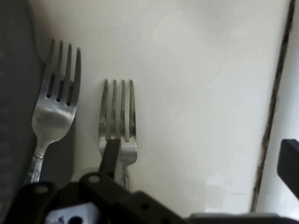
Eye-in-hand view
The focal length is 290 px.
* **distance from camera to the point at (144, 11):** 0.181 meters.
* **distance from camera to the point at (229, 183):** 0.218 meters.
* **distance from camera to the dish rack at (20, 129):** 0.194 meters.
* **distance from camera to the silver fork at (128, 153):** 0.200 meters.
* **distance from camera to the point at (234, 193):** 0.220 meters.
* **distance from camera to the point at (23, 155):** 0.200 meters.
